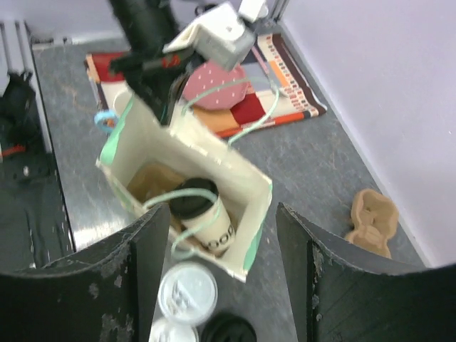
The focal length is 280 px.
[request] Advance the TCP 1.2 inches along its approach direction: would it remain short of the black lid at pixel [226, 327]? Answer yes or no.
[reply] no
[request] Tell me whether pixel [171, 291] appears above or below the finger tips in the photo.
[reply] below
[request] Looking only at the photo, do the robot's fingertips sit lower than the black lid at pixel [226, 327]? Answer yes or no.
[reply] no
